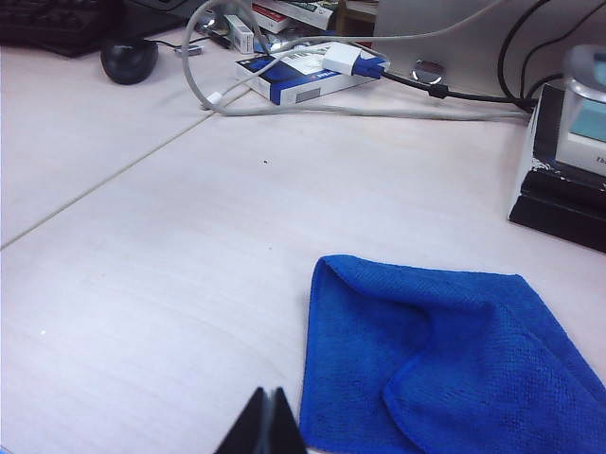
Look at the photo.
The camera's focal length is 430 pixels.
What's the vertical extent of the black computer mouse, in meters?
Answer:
0.036 m
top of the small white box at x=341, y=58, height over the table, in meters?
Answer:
0.039 m
